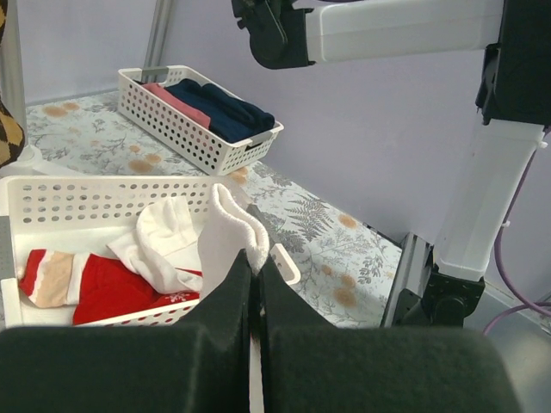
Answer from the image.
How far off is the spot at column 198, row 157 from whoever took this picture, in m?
0.687 m
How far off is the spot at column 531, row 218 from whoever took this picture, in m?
0.719 m
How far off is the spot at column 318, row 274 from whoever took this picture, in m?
0.594 m
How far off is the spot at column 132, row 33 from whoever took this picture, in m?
0.815 m
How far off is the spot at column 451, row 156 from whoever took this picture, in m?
0.741 m
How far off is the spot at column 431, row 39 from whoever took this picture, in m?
0.362 m
